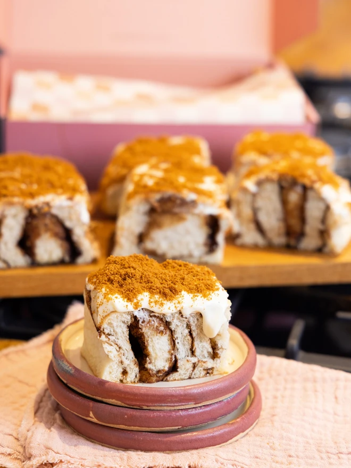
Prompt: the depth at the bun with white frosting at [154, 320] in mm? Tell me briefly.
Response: 556mm.

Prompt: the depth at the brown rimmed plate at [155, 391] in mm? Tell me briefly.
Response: 535mm.

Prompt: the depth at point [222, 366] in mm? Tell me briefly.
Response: 567mm.

